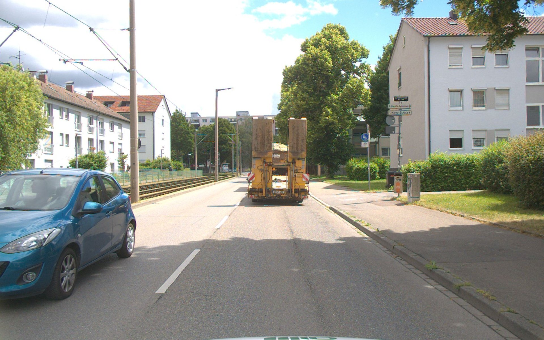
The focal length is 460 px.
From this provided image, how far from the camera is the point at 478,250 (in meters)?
7.74

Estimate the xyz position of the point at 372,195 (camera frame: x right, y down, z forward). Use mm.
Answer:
(4819, 1345, 23005)

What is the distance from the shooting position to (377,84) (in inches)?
2054

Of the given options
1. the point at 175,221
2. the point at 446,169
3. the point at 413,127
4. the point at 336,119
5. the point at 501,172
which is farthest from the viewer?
the point at 336,119

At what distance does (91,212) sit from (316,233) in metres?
6.00

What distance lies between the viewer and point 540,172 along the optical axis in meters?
12.5

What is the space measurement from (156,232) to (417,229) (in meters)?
6.08

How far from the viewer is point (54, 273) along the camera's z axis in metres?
5.30

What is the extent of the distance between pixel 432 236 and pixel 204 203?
11.7 m

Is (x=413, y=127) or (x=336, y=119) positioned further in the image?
(x=336, y=119)

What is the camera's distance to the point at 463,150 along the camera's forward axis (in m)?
29.8

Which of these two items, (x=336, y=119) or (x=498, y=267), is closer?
(x=498, y=267)

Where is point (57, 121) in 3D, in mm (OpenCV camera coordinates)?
(-22987, -4519, 48016)

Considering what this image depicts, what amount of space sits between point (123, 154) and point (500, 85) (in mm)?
52800

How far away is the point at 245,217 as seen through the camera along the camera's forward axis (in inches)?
560

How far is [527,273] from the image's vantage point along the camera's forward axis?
6126 millimetres

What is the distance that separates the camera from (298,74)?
52.8 metres

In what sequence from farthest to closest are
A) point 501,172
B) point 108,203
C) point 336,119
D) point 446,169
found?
point 336,119, point 446,169, point 501,172, point 108,203

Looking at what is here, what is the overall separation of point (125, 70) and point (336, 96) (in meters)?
31.7

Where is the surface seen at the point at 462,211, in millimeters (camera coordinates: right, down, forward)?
(5312, 1206, 13053)

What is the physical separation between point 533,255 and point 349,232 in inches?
181

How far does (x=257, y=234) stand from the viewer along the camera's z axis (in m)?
10.5
